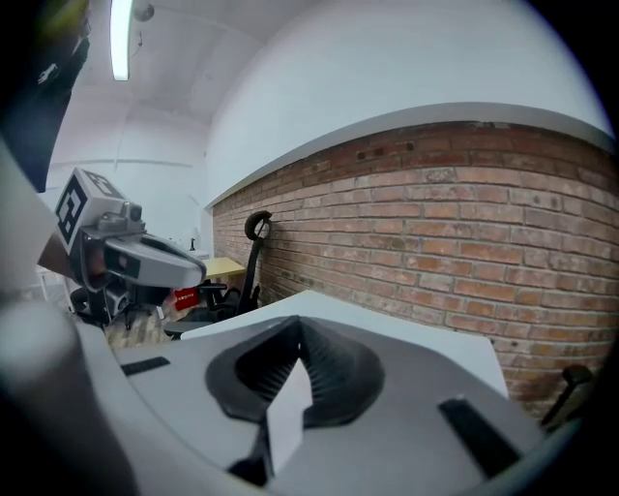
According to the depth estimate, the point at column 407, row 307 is 42.8 cm from the camera.
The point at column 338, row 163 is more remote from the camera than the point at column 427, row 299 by 19.5 cm.
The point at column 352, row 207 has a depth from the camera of 55.7 cm.
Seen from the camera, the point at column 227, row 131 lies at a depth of 113.7 cm.
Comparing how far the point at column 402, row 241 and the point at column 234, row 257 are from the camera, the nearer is the point at column 402, row 241.
